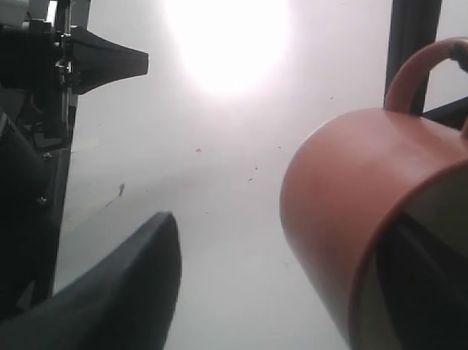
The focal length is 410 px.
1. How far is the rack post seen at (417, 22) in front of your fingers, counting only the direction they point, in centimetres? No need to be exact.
roughly 9cm
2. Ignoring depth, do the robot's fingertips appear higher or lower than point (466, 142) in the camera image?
lower
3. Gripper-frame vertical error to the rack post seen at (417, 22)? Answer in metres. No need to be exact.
up by 0.05m
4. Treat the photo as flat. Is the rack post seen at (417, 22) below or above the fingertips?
above
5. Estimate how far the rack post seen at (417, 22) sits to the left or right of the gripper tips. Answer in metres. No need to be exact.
right by 0.07m
